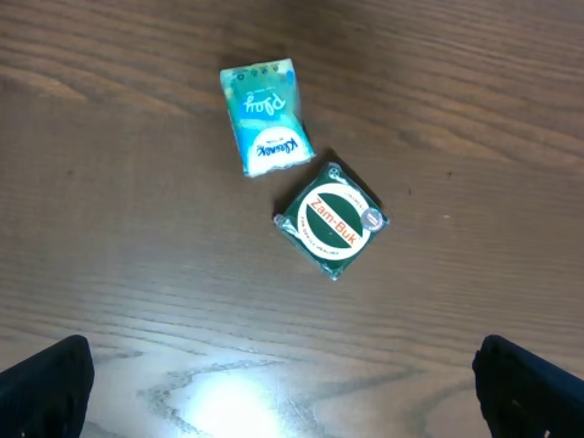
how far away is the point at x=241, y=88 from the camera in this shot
0.273 m
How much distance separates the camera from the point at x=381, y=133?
0.321 m
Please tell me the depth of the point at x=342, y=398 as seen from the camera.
0.317 m
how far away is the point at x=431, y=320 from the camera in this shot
0.328 m
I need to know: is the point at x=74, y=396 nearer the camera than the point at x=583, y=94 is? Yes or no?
Yes
